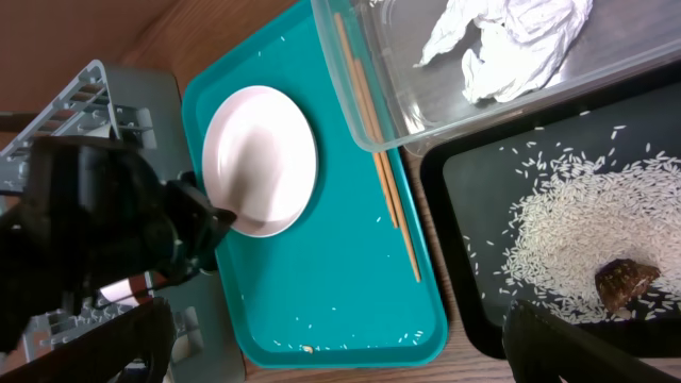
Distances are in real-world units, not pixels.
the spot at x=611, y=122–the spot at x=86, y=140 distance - 40.3 cm.
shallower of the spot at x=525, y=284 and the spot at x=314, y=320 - The spot at x=525, y=284.
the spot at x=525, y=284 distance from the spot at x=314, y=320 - 24.3 cm.
